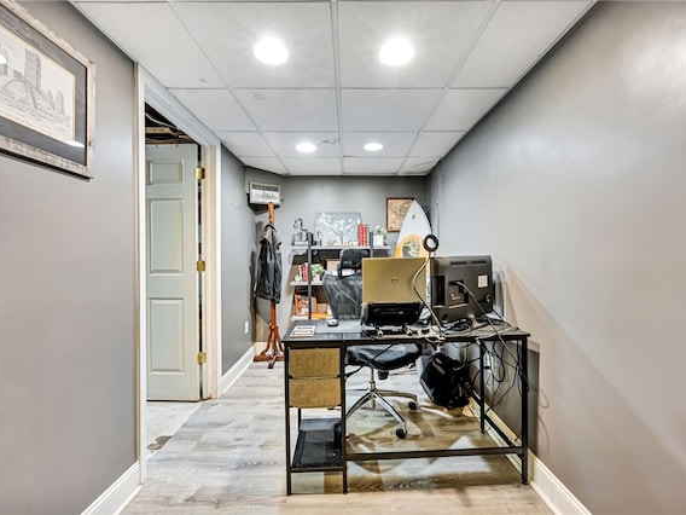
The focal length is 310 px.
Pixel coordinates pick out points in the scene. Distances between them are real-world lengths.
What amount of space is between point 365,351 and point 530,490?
1.30 metres

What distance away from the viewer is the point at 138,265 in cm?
181

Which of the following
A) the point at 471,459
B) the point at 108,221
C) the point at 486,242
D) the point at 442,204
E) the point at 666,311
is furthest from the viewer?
the point at 442,204

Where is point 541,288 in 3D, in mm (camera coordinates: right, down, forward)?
(1134, 175, 1777)

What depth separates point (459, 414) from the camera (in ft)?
8.42

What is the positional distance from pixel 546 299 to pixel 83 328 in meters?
2.35

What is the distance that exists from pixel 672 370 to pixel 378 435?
1.74 meters

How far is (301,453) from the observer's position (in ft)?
6.33

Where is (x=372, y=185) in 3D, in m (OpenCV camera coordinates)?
(0.41, -1.00, 4.34)

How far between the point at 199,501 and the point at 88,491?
1.74ft

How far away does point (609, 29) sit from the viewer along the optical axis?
1.30 m

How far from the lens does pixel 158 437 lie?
2308 mm

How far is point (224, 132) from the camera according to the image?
109 inches

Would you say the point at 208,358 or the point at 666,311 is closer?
the point at 666,311

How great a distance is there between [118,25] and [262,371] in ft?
10.7

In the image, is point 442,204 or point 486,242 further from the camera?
point 442,204

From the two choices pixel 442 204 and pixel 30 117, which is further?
pixel 442 204

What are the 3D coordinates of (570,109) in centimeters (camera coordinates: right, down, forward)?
(112, -73, 153)

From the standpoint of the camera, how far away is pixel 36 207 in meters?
1.22

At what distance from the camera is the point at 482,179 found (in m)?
2.56

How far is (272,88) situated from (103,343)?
5.76 feet

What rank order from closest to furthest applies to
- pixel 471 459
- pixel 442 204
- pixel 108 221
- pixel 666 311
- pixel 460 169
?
pixel 666 311
pixel 108 221
pixel 471 459
pixel 460 169
pixel 442 204

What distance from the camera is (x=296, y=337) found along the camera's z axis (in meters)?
1.79
